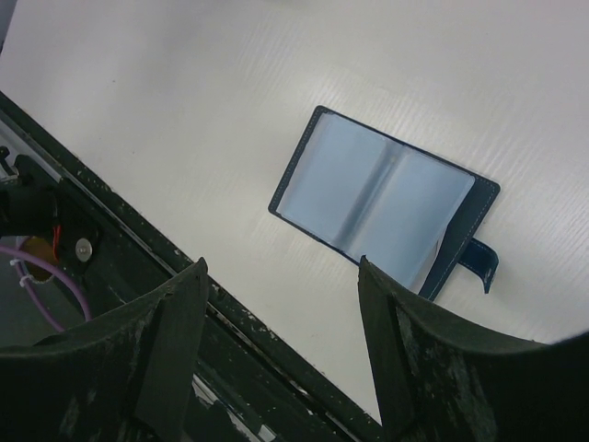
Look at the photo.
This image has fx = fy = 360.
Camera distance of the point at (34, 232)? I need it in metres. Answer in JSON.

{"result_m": 0.438}

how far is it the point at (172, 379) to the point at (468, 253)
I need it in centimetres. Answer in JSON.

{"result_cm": 22.6}

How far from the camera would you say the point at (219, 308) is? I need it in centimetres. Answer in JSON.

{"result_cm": 36.4}

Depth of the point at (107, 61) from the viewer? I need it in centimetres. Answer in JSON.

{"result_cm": 42.6}

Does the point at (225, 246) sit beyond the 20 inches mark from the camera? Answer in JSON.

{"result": false}

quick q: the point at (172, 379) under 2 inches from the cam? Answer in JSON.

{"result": false}

